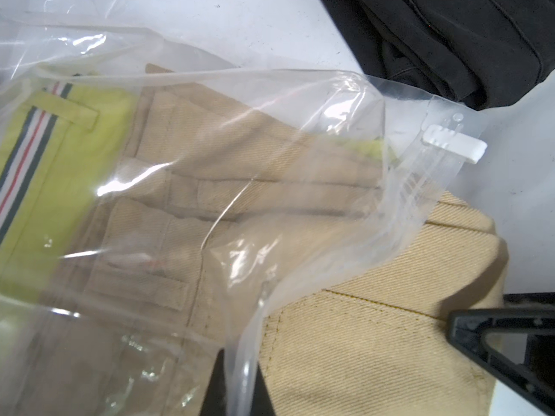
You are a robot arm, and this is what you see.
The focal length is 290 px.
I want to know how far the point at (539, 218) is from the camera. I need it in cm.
27.6 centimeters
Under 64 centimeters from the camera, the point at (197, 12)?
yes
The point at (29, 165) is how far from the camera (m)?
0.156 meters
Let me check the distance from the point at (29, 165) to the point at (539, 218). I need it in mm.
386 millimeters
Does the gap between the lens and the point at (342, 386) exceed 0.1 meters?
yes
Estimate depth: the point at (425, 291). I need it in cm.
18.0 centimeters
